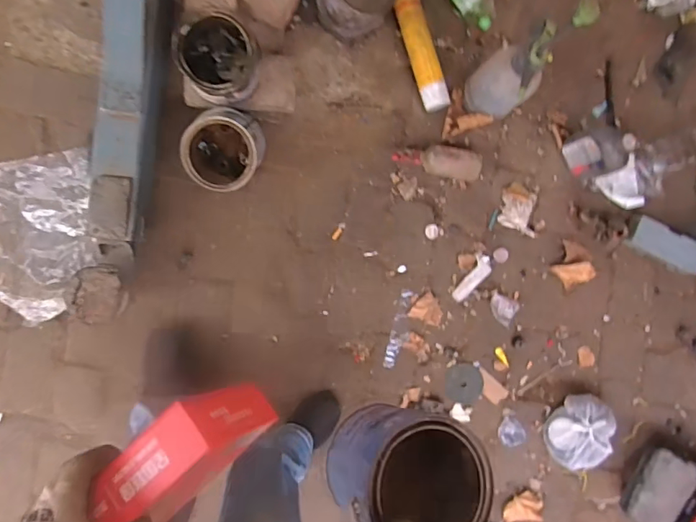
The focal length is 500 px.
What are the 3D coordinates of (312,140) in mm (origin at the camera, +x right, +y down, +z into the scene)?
(-86, -292, 1193)

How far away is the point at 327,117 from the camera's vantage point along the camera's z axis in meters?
1.19

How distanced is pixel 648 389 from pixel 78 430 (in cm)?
143.7

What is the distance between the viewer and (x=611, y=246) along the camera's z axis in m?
1.22

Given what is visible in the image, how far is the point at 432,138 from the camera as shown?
118.6 centimetres

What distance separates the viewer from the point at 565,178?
3.998 feet

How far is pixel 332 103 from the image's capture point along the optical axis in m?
1.18

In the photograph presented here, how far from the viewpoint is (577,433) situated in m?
1.20

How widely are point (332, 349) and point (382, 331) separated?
130mm

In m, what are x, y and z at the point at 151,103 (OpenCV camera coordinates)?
(-0.423, -0.341, 1.069)

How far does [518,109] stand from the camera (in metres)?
1.20

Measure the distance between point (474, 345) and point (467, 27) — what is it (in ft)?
2.56

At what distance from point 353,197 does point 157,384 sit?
2.084 feet

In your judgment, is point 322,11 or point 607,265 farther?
point 607,265

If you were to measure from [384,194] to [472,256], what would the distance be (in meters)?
0.27

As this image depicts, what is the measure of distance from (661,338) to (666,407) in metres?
0.19

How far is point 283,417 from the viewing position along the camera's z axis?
122.9 centimetres

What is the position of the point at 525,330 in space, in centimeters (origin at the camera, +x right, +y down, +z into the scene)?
(45.0, 17.6, 125.6)

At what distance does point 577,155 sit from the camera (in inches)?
45.63

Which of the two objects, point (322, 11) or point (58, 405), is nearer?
point (322, 11)
